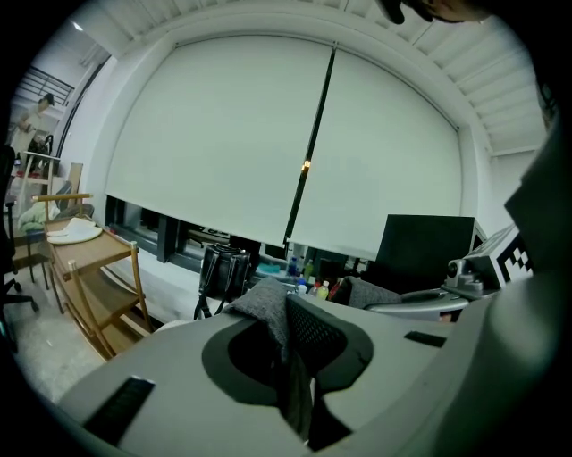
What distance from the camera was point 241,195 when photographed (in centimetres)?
67.8

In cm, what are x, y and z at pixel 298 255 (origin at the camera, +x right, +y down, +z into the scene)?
(10.6, 22.8, 114.0)

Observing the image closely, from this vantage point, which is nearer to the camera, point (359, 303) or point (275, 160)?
point (359, 303)

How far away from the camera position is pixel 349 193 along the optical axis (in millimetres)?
710

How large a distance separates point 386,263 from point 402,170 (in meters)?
0.726

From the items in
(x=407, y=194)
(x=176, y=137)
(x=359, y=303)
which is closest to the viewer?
(x=359, y=303)

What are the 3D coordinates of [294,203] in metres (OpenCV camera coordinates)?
(0.042, -0.139, 0.702)

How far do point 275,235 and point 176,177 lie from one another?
0.693 meters

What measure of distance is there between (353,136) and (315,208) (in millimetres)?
520

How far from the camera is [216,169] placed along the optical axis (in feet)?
2.149

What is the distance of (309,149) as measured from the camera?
67.0cm

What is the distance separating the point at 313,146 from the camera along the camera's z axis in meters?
0.670

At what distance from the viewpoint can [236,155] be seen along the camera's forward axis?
652mm

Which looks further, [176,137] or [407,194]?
[407,194]

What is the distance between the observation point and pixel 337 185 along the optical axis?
701mm

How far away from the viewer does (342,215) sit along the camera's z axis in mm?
722

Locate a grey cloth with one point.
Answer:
(273, 312)

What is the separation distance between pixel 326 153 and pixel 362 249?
598mm
